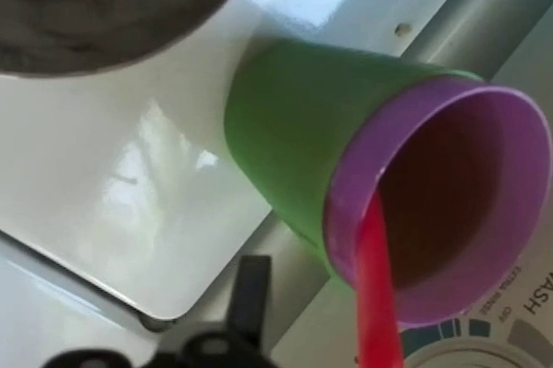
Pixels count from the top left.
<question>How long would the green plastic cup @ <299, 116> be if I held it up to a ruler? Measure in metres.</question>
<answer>0.122 m.</answer>
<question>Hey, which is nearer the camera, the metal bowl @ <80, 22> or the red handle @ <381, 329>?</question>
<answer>The red handle.</answer>
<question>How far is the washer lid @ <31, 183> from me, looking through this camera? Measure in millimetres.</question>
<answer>248 mm.</answer>
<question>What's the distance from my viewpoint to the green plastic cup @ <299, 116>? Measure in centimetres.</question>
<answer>22.3 cm.</answer>
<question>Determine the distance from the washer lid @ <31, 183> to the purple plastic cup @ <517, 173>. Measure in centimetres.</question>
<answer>16.4 cm.</answer>
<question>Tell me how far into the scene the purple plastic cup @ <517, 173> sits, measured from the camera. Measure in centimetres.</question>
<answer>23.3 cm.</answer>
